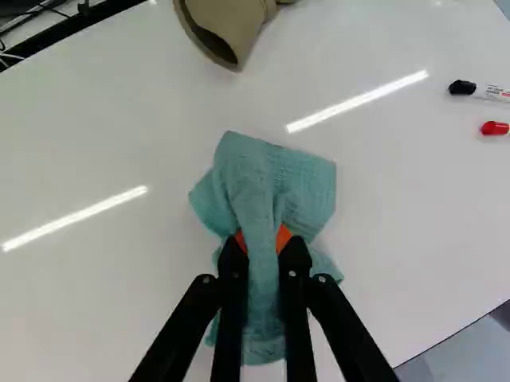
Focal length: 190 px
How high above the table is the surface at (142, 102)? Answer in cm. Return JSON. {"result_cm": 0.0}
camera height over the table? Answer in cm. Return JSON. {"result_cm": 23.9}
